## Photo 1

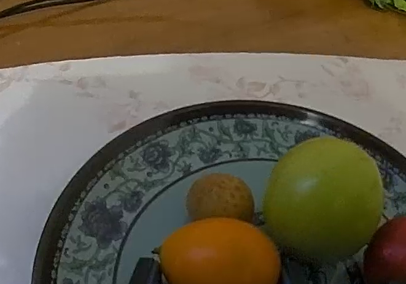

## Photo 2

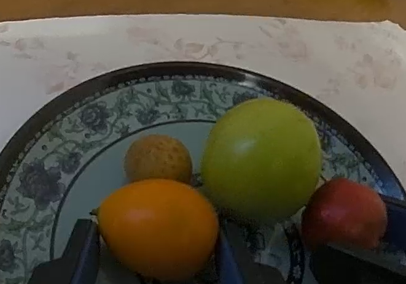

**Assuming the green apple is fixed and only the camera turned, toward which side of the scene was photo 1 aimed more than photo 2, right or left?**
left

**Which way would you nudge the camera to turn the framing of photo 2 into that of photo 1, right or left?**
left

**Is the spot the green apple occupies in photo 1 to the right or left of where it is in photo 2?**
right

